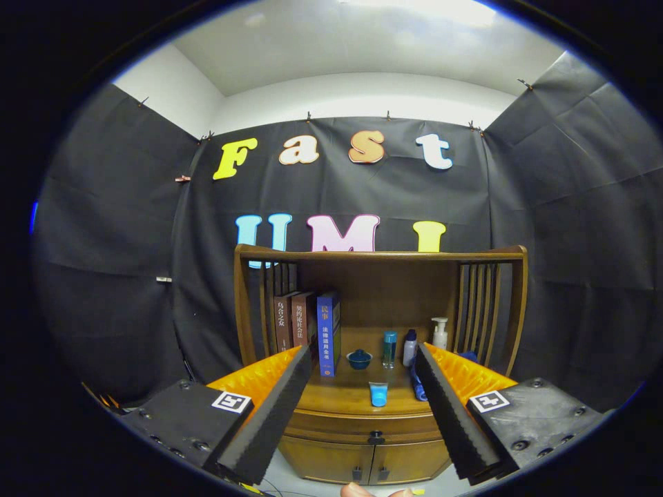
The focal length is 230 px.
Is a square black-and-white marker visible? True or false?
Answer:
True
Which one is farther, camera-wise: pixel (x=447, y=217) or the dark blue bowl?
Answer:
The farther one is pixel (x=447, y=217).
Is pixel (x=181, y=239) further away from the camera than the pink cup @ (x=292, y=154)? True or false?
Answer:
This photo doesn't show any pink cup.
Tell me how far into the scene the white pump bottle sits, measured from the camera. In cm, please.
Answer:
Around 54.5 centimeters.
